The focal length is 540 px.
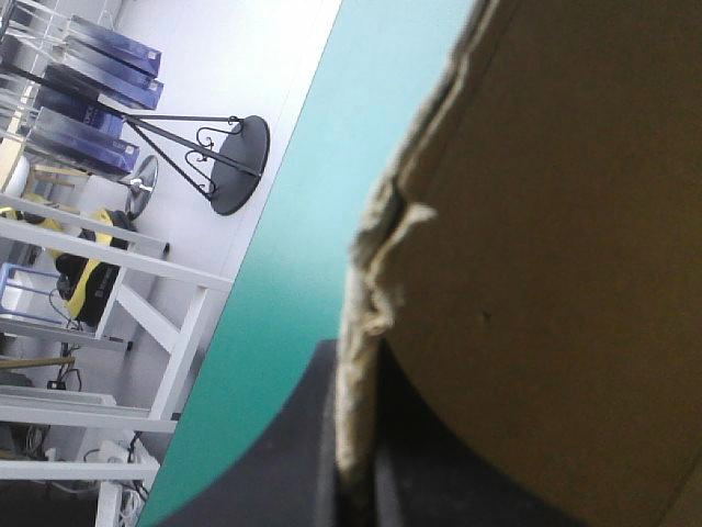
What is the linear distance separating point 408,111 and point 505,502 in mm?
411

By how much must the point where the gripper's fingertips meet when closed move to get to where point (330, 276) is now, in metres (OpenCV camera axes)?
(-0.015, 0.002, 0.342)

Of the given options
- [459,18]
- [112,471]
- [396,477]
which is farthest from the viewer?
[112,471]

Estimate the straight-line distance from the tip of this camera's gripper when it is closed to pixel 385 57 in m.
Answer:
0.426

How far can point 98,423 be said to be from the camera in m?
1.633

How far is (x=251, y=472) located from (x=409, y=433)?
23mm

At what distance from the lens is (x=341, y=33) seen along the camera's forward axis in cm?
56.9

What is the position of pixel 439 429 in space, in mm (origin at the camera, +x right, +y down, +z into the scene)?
(14, 29, 80)

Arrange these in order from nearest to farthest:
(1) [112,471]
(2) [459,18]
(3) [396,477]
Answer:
(3) [396,477]
(2) [459,18]
(1) [112,471]

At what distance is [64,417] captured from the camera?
158.4 centimetres

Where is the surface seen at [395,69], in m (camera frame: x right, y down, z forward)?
(0.043, -0.147, 0.480)

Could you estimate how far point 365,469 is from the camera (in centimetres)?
7.9

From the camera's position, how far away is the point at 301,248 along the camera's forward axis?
1.672 ft

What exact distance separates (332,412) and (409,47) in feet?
1.439

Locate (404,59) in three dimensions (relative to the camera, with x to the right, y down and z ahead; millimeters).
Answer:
(50, -154, 475)

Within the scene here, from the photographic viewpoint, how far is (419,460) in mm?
72

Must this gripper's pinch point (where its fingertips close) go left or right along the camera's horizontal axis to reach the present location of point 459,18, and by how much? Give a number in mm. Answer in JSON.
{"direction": "right", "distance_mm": 88}

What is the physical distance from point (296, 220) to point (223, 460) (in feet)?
0.768

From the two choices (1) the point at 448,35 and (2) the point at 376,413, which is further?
(1) the point at 448,35

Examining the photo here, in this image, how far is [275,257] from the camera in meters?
0.538

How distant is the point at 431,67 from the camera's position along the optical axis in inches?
17.47

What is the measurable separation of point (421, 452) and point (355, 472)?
0.037 ft

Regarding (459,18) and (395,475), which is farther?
(459,18)

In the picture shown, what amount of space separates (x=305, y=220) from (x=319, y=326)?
0.113m

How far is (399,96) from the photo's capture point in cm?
46.4

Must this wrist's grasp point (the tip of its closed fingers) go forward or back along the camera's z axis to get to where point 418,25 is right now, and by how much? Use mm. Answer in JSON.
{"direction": "forward", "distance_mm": 354}

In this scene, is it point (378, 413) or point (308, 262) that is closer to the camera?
point (378, 413)
